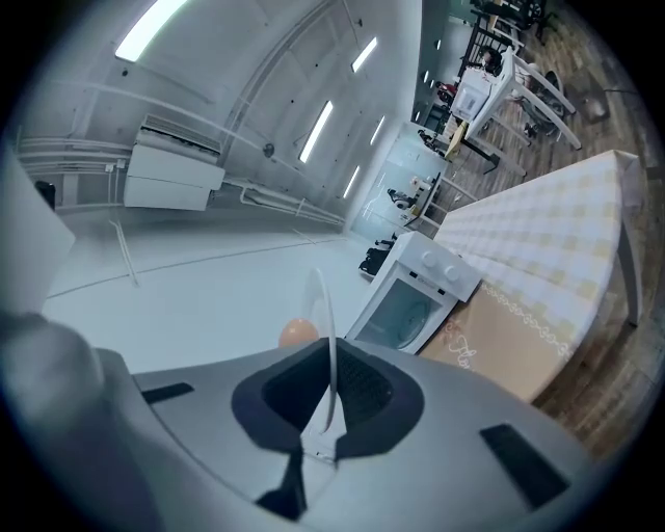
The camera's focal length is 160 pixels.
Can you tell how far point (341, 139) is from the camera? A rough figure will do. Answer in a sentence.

The depth is 14 ft.

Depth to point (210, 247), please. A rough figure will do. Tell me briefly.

Looks like 4 ft.

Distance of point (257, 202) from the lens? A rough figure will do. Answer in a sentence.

That's 6 ft.

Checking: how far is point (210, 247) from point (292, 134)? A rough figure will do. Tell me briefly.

Roughly 10 ft in a straight line.

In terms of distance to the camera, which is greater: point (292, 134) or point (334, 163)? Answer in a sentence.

The farther one is point (334, 163).

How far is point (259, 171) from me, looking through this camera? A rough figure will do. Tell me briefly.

8 ft.

